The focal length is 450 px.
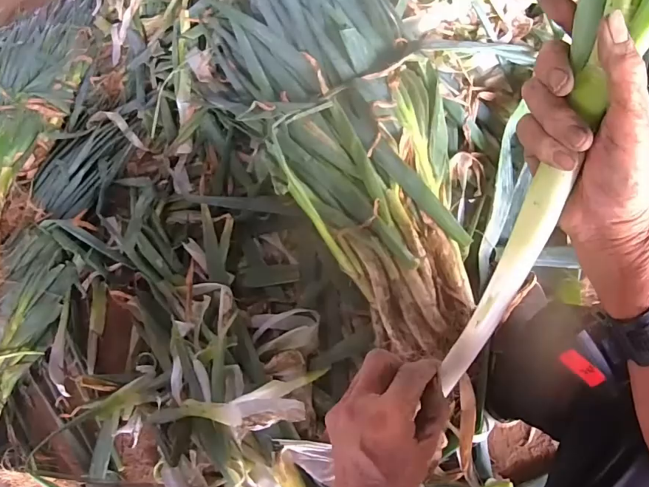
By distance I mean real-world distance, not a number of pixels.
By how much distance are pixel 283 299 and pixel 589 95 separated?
2.399 ft

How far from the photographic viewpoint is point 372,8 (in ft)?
2.701

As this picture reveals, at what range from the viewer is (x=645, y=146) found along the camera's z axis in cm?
18.5

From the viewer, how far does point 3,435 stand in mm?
925

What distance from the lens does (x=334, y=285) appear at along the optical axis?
2.790ft

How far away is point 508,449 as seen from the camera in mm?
672

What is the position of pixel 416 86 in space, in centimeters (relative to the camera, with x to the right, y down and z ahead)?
(16.9, -29.5, 80.3)

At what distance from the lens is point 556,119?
214mm

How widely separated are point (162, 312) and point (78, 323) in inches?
11.92

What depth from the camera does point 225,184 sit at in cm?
97.5

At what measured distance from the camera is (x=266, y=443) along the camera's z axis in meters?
0.674

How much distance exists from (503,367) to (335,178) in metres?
0.431

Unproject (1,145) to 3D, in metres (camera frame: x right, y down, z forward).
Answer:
(-0.962, -0.285, 1.071)

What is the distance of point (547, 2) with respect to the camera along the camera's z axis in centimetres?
22.3

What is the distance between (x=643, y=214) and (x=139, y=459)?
995 mm

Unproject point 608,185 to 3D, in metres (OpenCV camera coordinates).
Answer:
(0.148, -0.030, 0.202)
